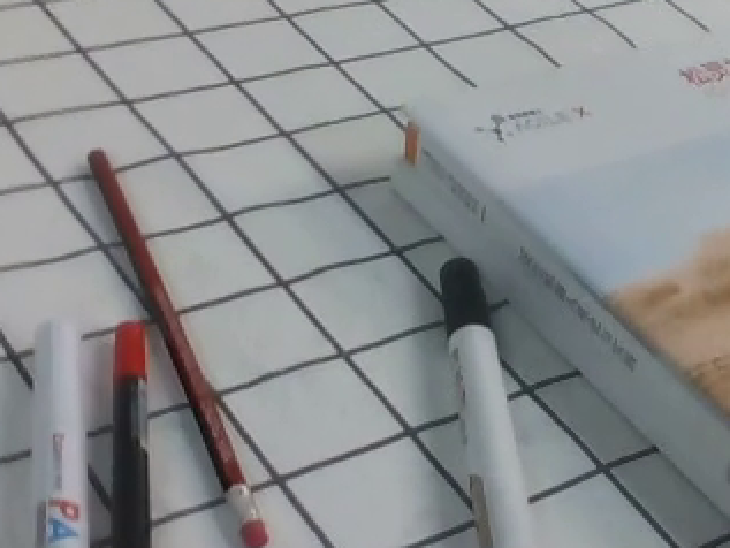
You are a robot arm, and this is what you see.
depth of pixel (533, 498): 16.4 in
pixel (332, 224) camera distance: 20.0 in
measured distance pixel (583, 56) to pixel (579, 157): 5.6 in
real distance pixel (533, 498) to pixel (620, 302): 2.8 in
direct distance pixel (169, 84)–pixel (332, 224): 4.0 in
